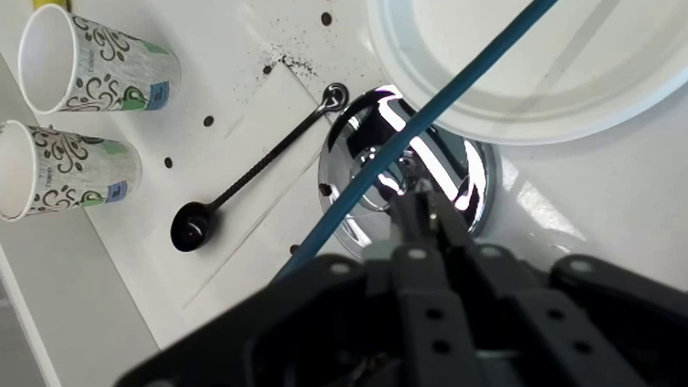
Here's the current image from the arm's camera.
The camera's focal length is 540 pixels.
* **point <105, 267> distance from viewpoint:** 22.1 inches
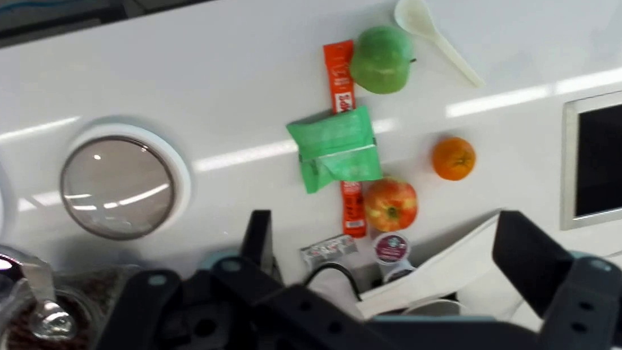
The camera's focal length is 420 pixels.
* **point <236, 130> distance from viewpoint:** 20.0 inches
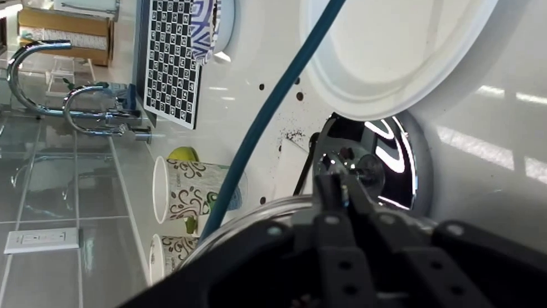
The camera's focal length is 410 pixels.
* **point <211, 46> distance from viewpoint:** 23.8 inches
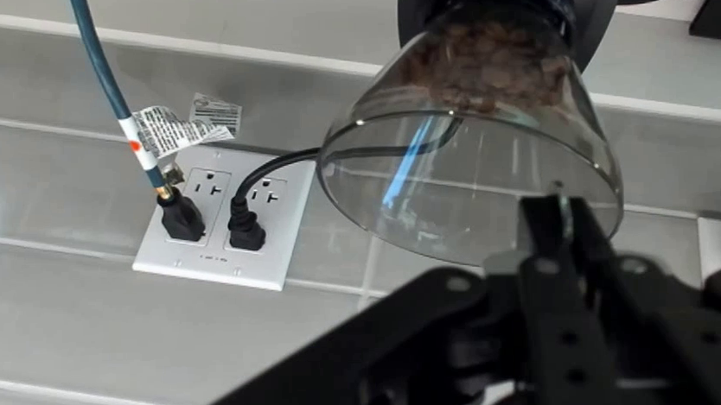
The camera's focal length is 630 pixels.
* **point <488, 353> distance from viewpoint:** 4.8 inches
